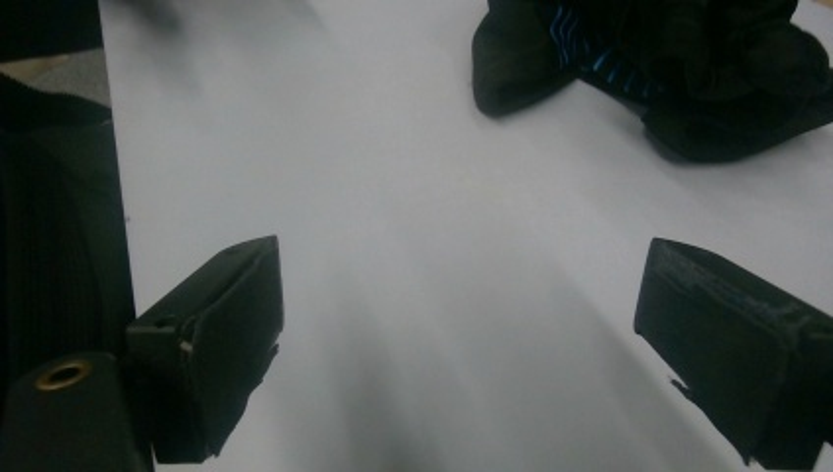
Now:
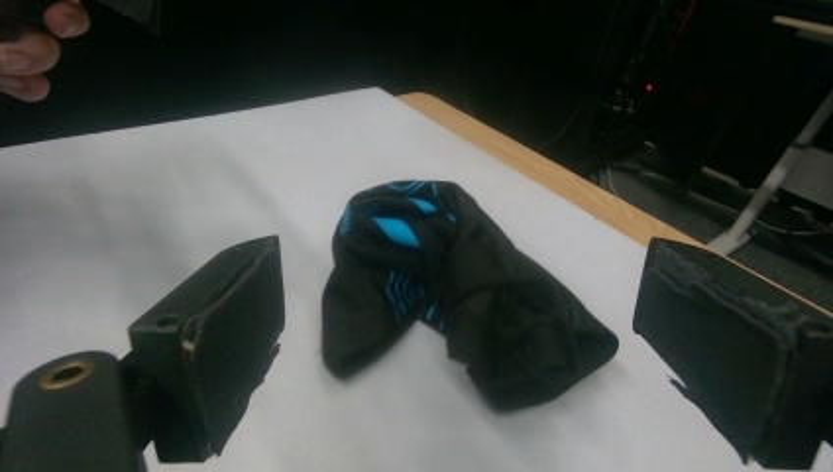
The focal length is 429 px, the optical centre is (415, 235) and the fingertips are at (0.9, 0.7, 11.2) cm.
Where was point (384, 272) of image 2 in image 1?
[550, 4]
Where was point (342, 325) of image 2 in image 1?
[496, 61]
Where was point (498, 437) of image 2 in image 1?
[677, 186]
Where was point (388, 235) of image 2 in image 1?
out of view
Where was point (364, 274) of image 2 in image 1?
[527, 6]
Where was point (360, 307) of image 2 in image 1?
[518, 44]
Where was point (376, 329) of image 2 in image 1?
[537, 63]
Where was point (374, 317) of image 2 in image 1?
[535, 53]
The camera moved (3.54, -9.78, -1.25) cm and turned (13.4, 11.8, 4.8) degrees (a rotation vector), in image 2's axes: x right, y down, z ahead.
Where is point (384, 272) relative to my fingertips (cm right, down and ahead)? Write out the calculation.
In image 1: (550, 4)
Lens distortion: small
With the camera's turn undone = (550, 4) rotated by (-13.4, -11.8, -4.8) degrees = (437, 121)
Disparity in y = 121 − 272 = -151 px
Pixels from centre = 121 − 235 = -114 px
Depth = (focal length × move down − pixels from centre × move ahead) / disparity = (429 × (-9.78) − (-114) × (-1.25)) / (-151) = (-4195.62 − 142.5) / (-151) = -4338.12 / (-151) = 28.7 cm
Right of the camera = (x − centre x) × depth / focal length = (384 − 415) × 28.7 / 429 = -2.1 cm
Down from the camera = (y − centre y) × depth / focal length = (272 − 235) × 28.7 / 429 = 2.5 cm
Offset = (right, down, depth) − fingertips = (-2.1, 2.5, 28.7) − (0.9, 0.7, 11.2) = (-3.0, 1.8, 17.5) cm
Would closing now pinch that exact spot? no
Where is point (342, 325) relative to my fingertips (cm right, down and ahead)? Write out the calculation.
In image 1: (496, 61)
Lens distortion: small
With the camera's turn undone = (496, 61) rotated by (-13.4, -11.8, -4.8) degrees = (395, 169)
Disparity in y = 169 − 325 = -156 px
Pixels from centre = 169 − 235 = -66 px
Depth = (focal length × move down − pixels from centre × move ahead) / disparity = (429 × (-9.78) − (-66) × (-1.25)) / (-156) = (-4195.62 − 82.5) / (-156) = -4278.12 / (-156) = 27.4 cm
Right of the camera = (x − centre x) × depth / focal length = (342 − 415) × 27.4 / 429 = -4.7 cm
Down from the camera = (y − centre y) × depth / focal length = (325 − 235) × 27.4 / 429 = 5.7 cm
Offset = (right, down, depth) − fingertips = (-4.7, 5.7, 27.4) − (0.9, 0.7, 11.2) = (-5.6, 5.0, 16.2) cm
Would closing now pinch that exact spot? no
